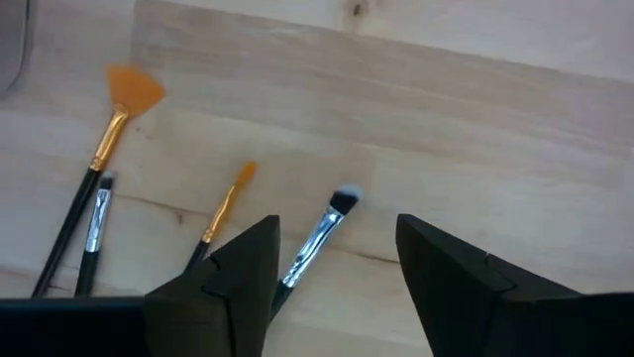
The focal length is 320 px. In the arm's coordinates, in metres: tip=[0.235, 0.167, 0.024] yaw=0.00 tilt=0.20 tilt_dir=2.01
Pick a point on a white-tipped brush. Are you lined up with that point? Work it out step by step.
White-tipped brush: at (322, 233)
Going straight down, the gripper lands at: (345, 204)
Offset right in the picture ≈ -0.010 m
Offset up in the picture ≈ -0.013 m
Picture right, in the arm's axes = (cos(yaw), sin(yaw)) = (cos(0.00), sin(0.00)) = (1.000, 0.000)
Picture up, in the arm's axes = (-sin(yaw), cos(yaw)) = (0.000, 1.000)
Move = offset right × picture right + offset up × picture up = -0.010 × (1.000, 0.000) + (-0.013) × (0.000, 1.000) = (-0.010, -0.013) m
Target = tip + move = (0.235, 0.167) + (-0.010, -0.013) = (0.225, 0.154) m
Length of the move = √((-0.010)² + (-0.013)²) = 0.016 m
Lined up (within 0.02 m)? 0.016 < 0.02, so yes
